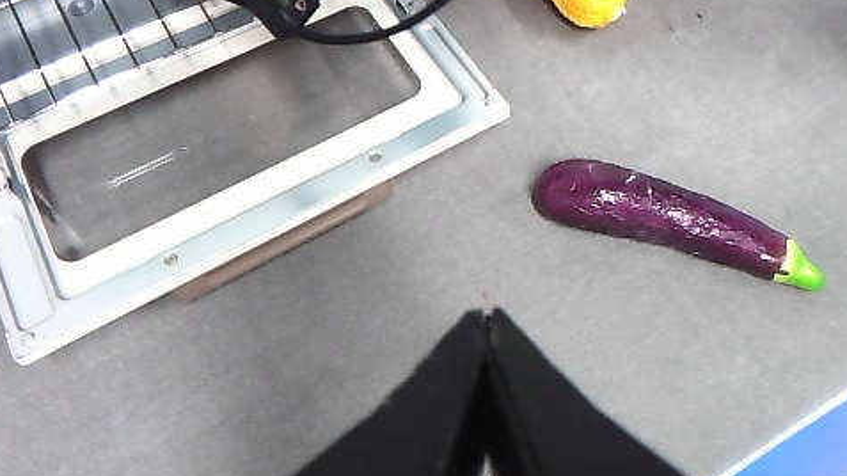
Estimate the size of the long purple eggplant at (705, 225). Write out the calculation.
Physical size ≈ 15.6 cm
Edges: (538, 180), (803, 252)
Apparent size = sqrt((803 - 538)^2 + (252 - 180)^2) = 275 px
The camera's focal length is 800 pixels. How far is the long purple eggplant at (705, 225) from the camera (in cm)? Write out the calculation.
Distance from the camera = focal length * physical size / apparent size = 800 * 15.6 / 275 = 45.4 cm
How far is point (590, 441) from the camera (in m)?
0.09
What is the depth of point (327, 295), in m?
0.47
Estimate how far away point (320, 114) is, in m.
0.53
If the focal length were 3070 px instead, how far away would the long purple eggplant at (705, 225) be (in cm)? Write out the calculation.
Distance from the camera = focal length * physical size / apparent size = 3070 * 15.6 / 275 = 174.2 cm
